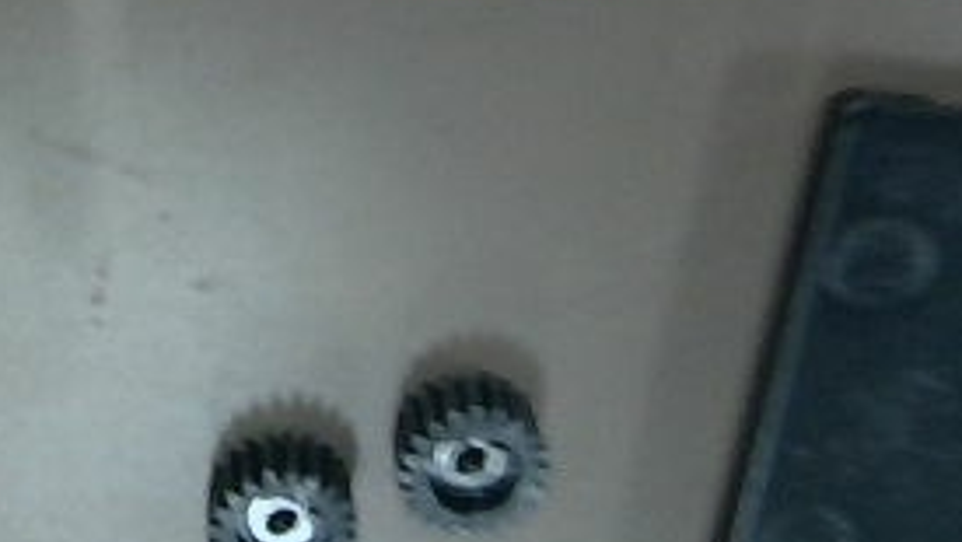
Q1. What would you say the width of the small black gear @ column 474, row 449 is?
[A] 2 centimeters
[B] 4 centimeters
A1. A

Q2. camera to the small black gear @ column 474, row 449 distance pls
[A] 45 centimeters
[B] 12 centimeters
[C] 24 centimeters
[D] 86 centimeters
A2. C

